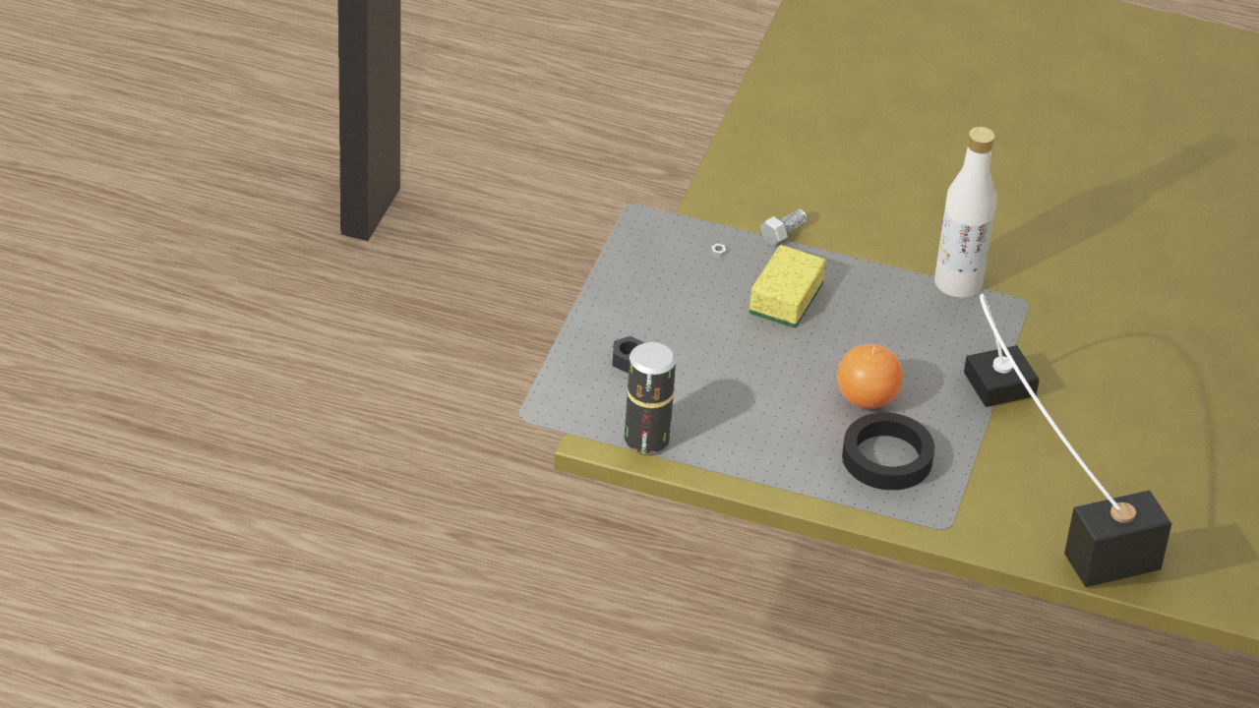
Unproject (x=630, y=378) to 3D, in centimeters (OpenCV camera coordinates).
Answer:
(0.2, 2.7, 369.1)

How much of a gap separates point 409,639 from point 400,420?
18.12 inches

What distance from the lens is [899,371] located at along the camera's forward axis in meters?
3.80

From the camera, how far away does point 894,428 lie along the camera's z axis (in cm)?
379.0

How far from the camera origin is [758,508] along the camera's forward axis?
12.159 ft

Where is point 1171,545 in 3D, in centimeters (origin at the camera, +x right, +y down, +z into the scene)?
(61.7, 21.8, 369.2)

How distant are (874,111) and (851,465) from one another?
68.7 centimetres

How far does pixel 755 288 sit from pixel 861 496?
33.2 centimetres

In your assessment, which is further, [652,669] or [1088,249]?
[652,669]

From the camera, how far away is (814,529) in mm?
3699

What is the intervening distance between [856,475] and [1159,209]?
0.66 meters

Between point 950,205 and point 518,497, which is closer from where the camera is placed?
point 950,205

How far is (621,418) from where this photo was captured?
3.80 meters

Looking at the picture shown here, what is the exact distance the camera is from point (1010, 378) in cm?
383.9

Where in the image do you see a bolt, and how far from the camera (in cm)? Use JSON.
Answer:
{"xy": [782, 226], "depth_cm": 402.7}

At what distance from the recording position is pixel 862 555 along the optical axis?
4.87 metres

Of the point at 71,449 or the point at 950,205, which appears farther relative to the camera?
the point at 71,449

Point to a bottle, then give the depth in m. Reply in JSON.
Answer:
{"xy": [968, 220], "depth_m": 3.908}

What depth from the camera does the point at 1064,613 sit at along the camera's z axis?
479.9 centimetres
